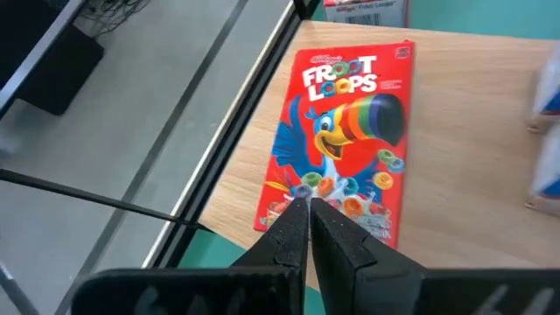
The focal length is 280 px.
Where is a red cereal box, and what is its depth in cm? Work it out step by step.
Pixel: (337, 161)
Endpoints: (277, 128), (406, 145)
Span in the image = sqrt((406 - 277)^2 + (145 - 128)^2) = 130 px
True span: about 7.1 cm
Distance from the camera = focal length * true span / span in the image = 280 * 7.1 / 130 = 15.3 cm
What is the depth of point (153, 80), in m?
1.781
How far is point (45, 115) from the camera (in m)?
2.090
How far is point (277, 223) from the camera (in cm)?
8.1
